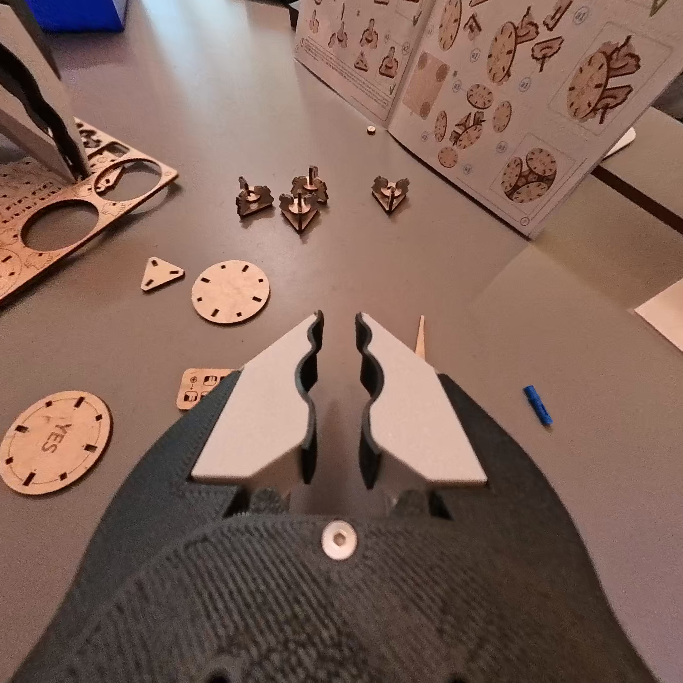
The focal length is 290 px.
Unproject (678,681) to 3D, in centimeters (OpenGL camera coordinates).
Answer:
(14.9, -15.0, -12.7)

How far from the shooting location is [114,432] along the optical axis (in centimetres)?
16.1

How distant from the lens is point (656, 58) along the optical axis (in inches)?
6.32

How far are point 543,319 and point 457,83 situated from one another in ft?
0.662

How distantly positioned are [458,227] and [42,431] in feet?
1.021

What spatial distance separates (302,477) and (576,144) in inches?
10.61

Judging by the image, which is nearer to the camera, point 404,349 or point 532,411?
point 404,349

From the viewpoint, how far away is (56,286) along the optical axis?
200 millimetres

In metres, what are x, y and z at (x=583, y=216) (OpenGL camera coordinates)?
(0.216, 0.110, -0.255)

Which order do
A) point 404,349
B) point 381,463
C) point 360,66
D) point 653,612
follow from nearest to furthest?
point 381,463 → point 404,349 → point 653,612 → point 360,66

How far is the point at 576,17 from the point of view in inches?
6.91

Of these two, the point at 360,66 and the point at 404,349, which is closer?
the point at 404,349

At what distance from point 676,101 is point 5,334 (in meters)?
2.634

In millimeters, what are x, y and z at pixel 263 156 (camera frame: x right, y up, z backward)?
(-72, 174, -272)

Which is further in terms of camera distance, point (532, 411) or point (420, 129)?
point (420, 129)

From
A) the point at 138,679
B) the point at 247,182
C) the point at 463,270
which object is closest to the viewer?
the point at 138,679

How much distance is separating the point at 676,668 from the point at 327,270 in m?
0.271

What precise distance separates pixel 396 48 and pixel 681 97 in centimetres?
229.0

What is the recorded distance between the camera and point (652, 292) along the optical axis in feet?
0.726

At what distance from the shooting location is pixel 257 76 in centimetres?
33.2

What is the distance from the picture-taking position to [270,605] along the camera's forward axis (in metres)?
0.043

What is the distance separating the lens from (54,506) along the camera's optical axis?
14.5 cm

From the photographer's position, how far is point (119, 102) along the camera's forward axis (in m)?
0.297
